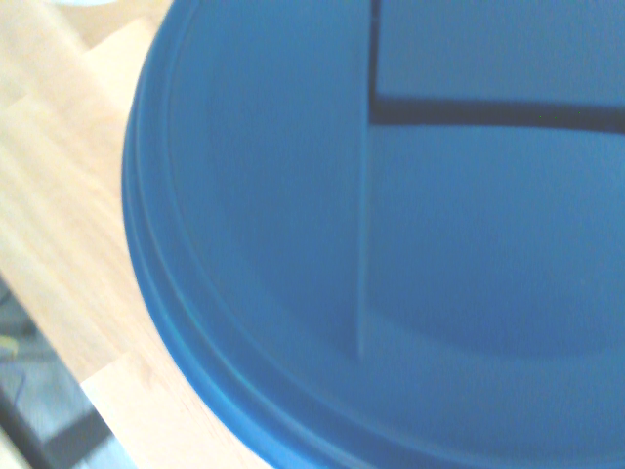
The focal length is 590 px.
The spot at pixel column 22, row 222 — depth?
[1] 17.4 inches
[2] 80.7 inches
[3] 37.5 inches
[1] 17.4 inches
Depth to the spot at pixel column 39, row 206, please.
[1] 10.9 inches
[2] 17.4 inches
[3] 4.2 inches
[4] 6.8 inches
[2] 17.4 inches
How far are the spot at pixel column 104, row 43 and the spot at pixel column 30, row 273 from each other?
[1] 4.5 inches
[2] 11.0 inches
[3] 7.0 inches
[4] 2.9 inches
[3] 7.0 inches
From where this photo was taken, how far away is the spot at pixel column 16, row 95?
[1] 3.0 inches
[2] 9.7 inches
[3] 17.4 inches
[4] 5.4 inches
[3] 17.4 inches
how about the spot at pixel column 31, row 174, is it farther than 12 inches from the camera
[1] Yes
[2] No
[1] Yes
